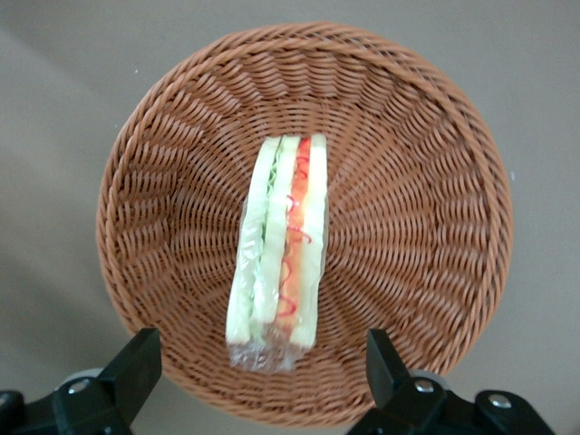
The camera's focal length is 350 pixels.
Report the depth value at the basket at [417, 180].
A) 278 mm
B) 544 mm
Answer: A
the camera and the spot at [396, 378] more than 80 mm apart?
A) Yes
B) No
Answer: A
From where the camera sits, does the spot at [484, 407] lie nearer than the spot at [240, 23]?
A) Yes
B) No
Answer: A
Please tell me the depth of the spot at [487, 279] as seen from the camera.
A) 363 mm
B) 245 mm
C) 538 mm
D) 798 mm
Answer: B
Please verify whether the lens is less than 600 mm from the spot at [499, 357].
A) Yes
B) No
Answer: A
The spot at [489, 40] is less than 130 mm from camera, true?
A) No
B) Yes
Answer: A
